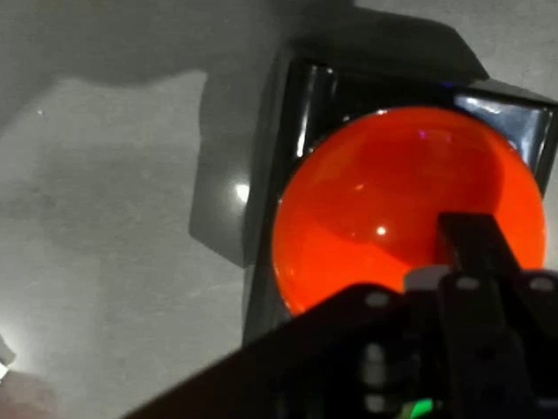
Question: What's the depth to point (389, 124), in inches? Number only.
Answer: 7.2

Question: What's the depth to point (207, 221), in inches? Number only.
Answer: 11.6

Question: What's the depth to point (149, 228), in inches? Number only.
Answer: 11.6

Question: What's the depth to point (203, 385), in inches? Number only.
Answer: 3.9

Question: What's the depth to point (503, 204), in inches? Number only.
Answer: 7.0

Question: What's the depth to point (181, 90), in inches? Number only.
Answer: 10.9

